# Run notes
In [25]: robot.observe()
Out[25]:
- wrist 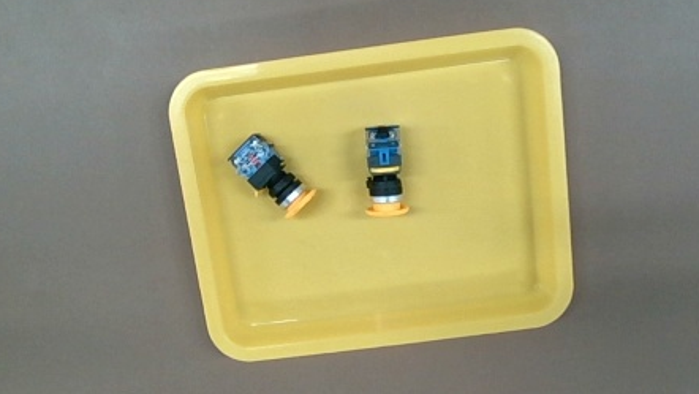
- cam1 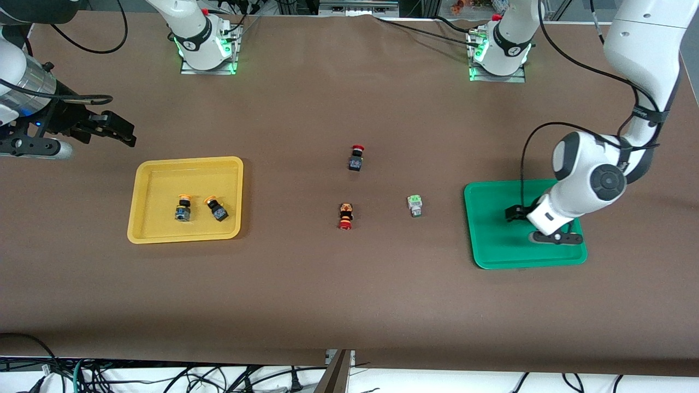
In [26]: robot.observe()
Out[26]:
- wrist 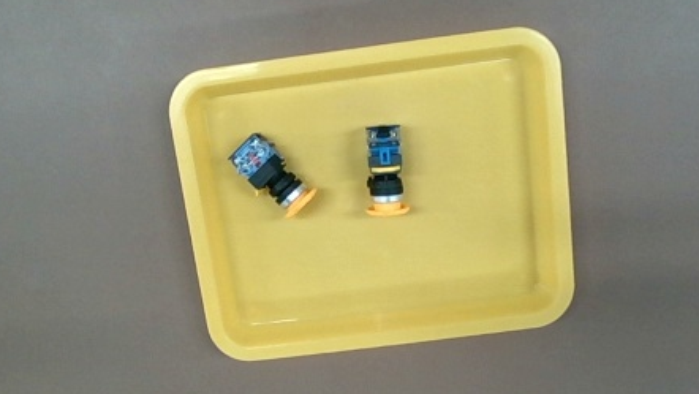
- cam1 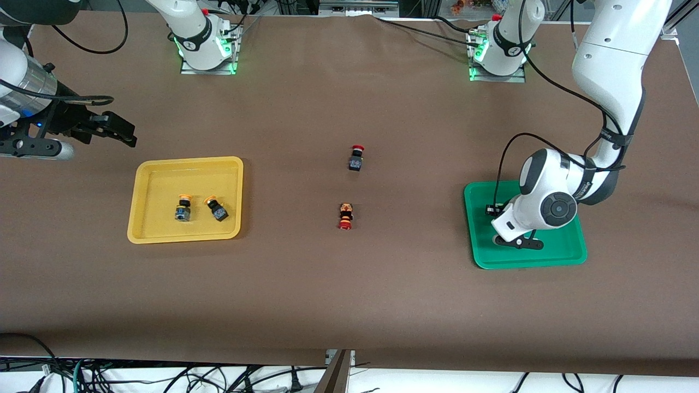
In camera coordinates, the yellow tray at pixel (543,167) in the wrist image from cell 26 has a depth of 0.533m.
